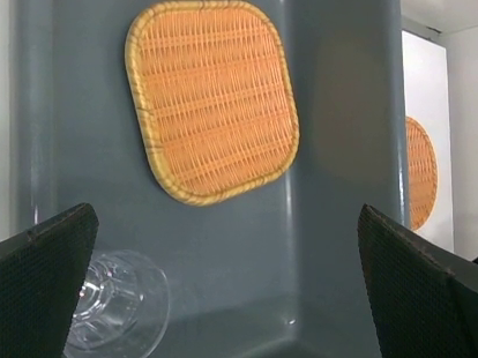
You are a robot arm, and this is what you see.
**Question:** In a left-to-right scan of the image, is the cup met before or after the midpoint?
**Answer:** Before.

**Question:** Which half of a mirrored copy of this photo contains the cup, right or left?
**Answer:** Right.

